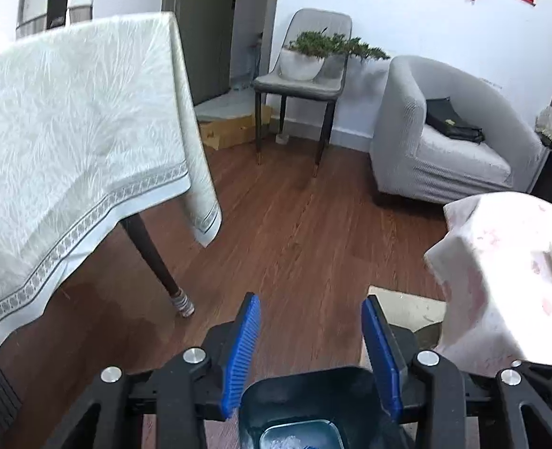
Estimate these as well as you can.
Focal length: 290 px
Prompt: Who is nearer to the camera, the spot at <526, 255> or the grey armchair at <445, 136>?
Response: the spot at <526, 255>

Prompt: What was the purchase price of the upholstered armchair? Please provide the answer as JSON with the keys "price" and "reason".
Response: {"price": null, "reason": "The price of the armchair cannot be determined from the photo."}

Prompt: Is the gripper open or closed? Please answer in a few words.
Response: The gripper is open.

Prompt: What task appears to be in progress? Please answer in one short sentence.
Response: The gripper appears to be positioned over or carrying a dark container in a living area, though the exact task is unclear.

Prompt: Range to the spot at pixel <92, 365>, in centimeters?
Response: 60.5 centimetres

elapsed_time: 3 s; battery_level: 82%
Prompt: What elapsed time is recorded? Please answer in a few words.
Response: 3 seconds.

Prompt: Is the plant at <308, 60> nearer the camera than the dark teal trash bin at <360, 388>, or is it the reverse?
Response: the dark teal trash bin

